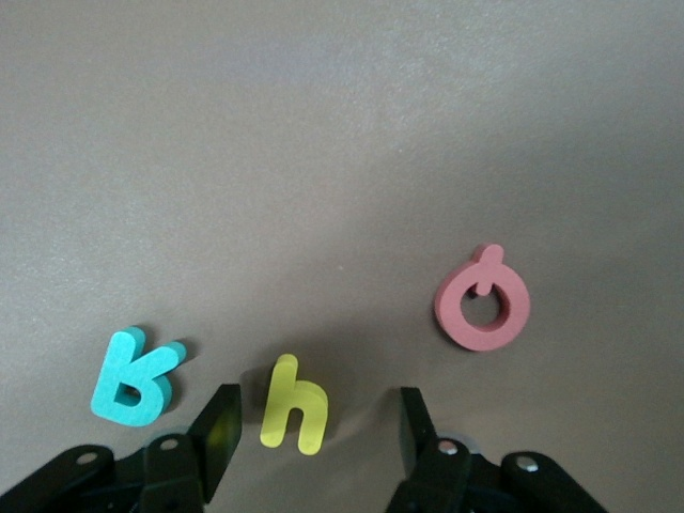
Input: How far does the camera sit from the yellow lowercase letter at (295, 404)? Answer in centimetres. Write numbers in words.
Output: fifteen centimetres
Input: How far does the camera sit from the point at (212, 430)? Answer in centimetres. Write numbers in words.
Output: twelve centimetres
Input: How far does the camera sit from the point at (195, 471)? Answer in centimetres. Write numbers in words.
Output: nine centimetres
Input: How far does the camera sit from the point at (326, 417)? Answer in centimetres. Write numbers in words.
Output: fifteen centimetres
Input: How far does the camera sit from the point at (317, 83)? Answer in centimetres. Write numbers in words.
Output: fifteen centimetres
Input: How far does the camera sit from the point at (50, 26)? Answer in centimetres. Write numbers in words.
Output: fourteen centimetres
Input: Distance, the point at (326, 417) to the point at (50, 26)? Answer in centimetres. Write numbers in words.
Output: seventeen centimetres
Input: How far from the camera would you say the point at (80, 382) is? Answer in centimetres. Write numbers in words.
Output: sixteen centimetres
